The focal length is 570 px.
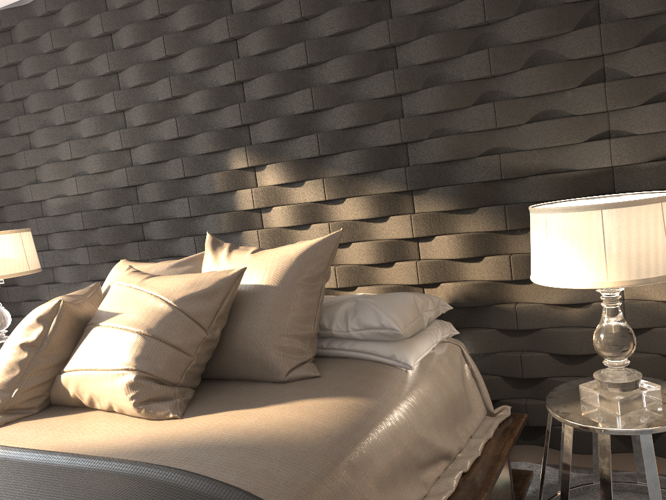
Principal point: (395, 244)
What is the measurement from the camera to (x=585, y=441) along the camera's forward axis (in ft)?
7.28

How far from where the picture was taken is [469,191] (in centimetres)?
228

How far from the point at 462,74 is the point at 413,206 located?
0.57 m

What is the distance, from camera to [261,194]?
2701 mm

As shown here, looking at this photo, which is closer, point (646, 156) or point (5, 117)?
point (646, 156)

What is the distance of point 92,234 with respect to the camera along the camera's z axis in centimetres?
327

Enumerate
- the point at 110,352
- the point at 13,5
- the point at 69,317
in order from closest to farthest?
1. the point at 110,352
2. the point at 69,317
3. the point at 13,5

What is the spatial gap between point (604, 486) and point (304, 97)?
1.90 meters

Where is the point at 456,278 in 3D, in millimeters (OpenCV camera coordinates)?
(254, 144, 2384)

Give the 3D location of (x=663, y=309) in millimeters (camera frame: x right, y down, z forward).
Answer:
(967, 235, 2066)

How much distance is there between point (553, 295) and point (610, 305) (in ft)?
1.55

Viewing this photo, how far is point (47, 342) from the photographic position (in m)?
1.86

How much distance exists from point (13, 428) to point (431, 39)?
1.97 meters

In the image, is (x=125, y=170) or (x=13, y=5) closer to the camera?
(x=125, y=170)

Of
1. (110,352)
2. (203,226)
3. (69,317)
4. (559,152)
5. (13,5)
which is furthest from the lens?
(13,5)

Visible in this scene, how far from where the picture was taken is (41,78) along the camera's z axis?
326 centimetres

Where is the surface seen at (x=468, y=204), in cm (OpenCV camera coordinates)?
(29, -16, 229)

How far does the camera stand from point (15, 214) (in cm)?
345

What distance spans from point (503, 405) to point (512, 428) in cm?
20

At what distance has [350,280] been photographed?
257 cm

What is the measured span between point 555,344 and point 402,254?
724 millimetres

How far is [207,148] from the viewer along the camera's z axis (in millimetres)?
2786
